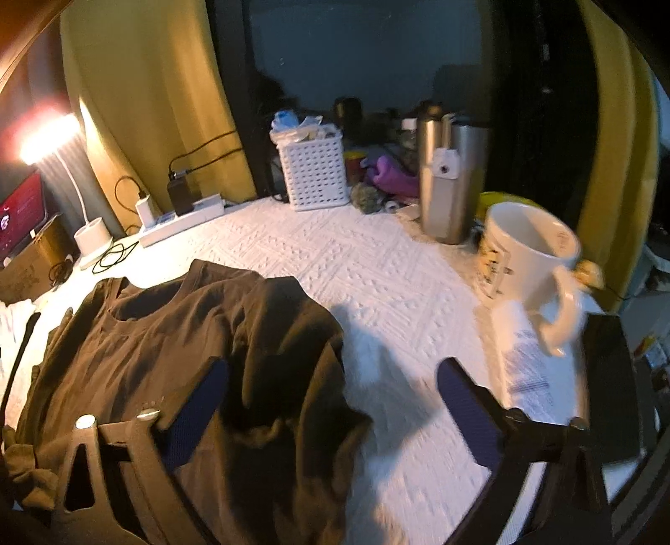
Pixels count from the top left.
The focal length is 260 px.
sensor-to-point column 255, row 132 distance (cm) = 38
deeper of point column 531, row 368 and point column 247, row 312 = point column 247, row 312
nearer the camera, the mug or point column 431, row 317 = mug
